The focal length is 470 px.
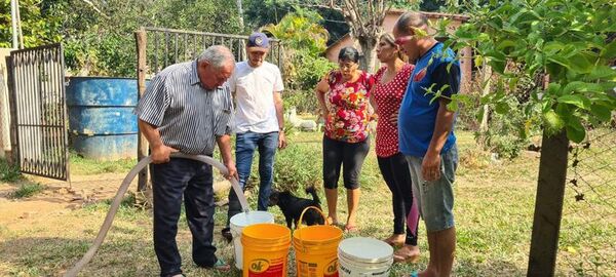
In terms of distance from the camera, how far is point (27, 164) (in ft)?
23.0

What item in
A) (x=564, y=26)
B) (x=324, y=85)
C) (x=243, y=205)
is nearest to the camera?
(x=564, y=26)

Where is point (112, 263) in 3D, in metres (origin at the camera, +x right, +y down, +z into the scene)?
(-1.53, 0.97, 3.65)

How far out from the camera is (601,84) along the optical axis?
1.33 metres

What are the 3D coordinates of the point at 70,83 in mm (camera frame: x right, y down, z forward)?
(-4171, -964, 8219)

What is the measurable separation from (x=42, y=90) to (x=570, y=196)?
7104 millimetres

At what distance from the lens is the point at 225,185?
576 centimetres

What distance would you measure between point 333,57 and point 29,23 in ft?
63.1

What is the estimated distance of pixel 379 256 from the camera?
262 centimetres

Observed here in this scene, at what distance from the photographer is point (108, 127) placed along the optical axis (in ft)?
27.3

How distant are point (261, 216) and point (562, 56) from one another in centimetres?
245

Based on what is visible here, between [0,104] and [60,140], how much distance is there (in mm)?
1628

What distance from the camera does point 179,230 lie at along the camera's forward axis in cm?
450

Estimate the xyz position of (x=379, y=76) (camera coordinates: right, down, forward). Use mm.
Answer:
(615, -535, 4035)

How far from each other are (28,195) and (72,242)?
2.42m

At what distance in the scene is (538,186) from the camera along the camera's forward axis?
2.58m

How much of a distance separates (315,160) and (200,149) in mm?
3384

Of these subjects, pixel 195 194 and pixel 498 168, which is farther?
pixel 498 168

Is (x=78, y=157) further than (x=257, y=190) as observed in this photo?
Yes

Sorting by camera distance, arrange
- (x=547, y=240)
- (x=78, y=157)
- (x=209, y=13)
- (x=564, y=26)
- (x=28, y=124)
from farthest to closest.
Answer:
(x=209, y=13) > (x=78, y=157) > (x=28, y=124) > (x=547, y=240) > (x=564, y=26)

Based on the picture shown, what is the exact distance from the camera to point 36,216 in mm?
5094

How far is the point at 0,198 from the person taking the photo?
5.82m

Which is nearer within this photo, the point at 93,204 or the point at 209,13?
the point at 93,204
